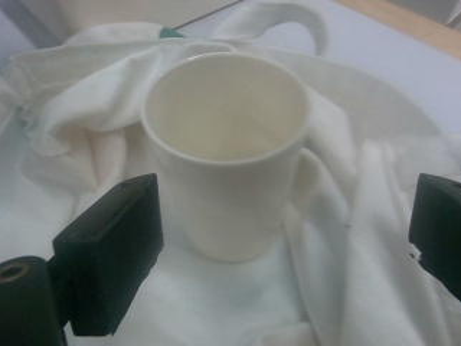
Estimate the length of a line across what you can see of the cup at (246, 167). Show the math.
Actual span ≈ 11.1 cm
Edge pixels: (205, 56), (274, 241)
Apparent span = √((274 - 205)² + (241 - 56)²) = 197 px
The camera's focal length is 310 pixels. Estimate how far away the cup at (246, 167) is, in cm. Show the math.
Distance = focal length × actual span / apparent span = 310 × 11.1 / 197 = 17.5 cm
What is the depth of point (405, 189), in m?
0.152
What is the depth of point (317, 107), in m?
0.198
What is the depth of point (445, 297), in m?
0.126
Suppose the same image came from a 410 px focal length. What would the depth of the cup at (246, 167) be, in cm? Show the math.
Distance = focal length × actual span / apparent span = 410 × 11.1 / 197 = 23.1 cm
